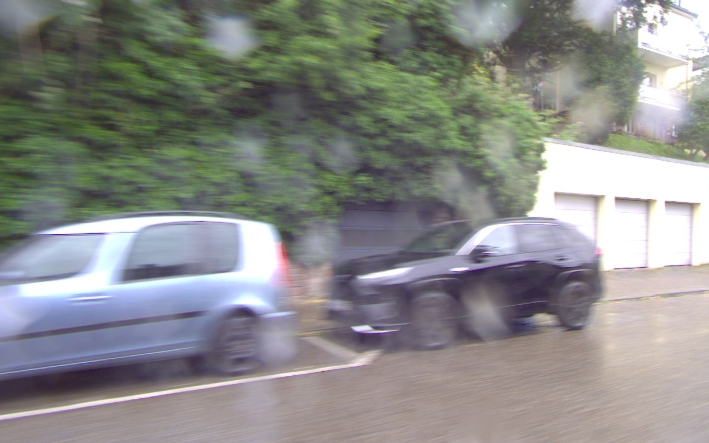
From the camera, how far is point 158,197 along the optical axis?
8684mm

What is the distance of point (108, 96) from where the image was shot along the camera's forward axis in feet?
26.3

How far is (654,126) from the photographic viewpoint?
110 ft

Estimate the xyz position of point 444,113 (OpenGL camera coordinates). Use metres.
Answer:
(2.03, 2.34, -11.07)

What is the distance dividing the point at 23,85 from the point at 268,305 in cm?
509

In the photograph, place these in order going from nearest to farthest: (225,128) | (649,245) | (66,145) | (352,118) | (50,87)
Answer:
(50,87)
(66,145)
(225,128)
(352,118)
(649,245)

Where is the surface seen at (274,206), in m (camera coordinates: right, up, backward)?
(-1.53, 0.27, -9.52)

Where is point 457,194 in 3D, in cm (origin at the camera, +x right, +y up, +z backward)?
(249, 61, -1186)

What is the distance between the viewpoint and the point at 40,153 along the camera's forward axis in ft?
25.6

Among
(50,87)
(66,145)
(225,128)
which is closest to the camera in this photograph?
(50,87)

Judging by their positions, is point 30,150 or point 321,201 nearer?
point 30,150

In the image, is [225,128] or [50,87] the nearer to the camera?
[50,87]

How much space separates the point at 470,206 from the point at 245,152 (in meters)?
5.71

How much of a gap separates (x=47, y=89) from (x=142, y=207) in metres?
2.21

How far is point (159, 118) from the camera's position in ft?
27.7

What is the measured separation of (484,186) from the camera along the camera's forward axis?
11.8 m

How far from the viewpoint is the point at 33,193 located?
767 centimetres

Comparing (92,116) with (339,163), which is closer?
(92,116)

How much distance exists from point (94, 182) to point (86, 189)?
166mm

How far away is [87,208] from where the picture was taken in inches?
322

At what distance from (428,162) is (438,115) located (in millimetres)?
1025

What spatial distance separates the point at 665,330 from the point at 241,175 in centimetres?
745

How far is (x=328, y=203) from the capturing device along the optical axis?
33.5ft
